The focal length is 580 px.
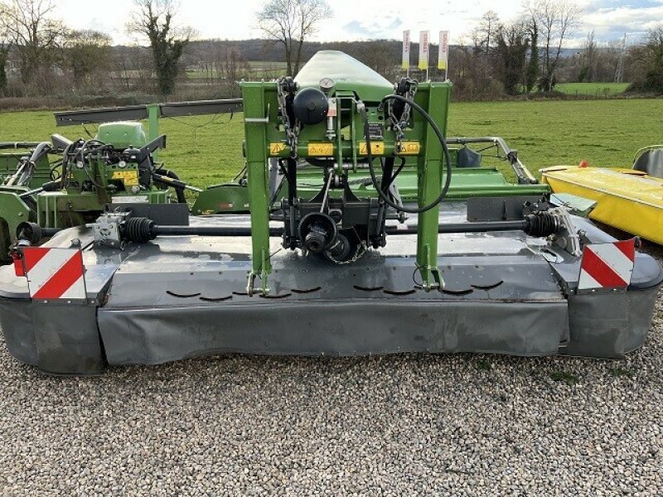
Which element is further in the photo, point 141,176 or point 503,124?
point 503,124

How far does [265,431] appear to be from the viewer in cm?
293

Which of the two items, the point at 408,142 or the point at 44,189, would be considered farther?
the point at 44,189

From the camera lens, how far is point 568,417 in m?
3.02

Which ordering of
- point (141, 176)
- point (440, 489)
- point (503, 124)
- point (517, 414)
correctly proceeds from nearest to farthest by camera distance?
point (440, 489)
point (517, 414)
point (141, 176)
point (503, 124)

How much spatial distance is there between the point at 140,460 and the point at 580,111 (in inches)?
1167

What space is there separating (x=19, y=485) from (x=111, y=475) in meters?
0.39

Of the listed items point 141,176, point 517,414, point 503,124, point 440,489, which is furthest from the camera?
point 503,124

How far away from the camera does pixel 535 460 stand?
2695 millimetres

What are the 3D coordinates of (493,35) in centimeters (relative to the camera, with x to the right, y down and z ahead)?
(1215, -1600, 4341)

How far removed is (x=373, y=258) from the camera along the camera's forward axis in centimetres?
355

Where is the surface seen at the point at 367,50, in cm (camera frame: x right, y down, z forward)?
(205, -1127, 3288)

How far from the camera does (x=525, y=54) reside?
141ft

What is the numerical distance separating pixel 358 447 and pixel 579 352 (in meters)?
1.43

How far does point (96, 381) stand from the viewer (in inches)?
132

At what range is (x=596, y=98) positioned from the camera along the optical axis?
36.2 metres

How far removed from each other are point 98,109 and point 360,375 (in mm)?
4094

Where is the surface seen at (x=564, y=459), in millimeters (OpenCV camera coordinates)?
(1086, 982, 2695)

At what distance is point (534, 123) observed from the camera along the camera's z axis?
75.3ft

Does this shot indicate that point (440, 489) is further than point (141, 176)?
No

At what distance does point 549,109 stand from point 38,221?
28768mm

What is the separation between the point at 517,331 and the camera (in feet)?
10.4

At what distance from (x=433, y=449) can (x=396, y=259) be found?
116cm
